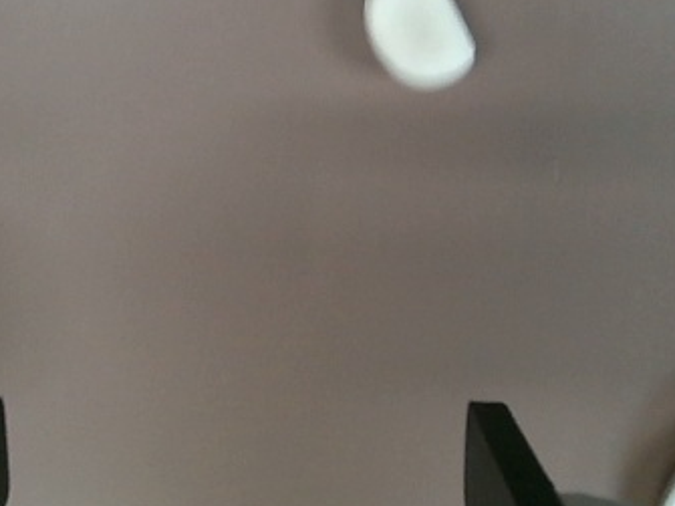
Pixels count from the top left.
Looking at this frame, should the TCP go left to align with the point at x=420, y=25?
no
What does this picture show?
It shows a plain greyish-brown surface with a smooth, rounded white object at the top edge and dark gripper parts near the bottom.
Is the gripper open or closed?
It looks open.
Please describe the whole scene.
A mostly empty, greyish-brown surface fills the view, with soft shadows across it. A smooth white object with a rounded end is partly cut off by the top edge, right of the middle. Black parts, likely gripper fingers, show at the lower left edge and the lower right, and a bit of something pale is in the bottom right corner.
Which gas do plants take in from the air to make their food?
Carbon dioxide
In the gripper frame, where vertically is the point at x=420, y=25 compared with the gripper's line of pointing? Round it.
Go 10 centimetres up.
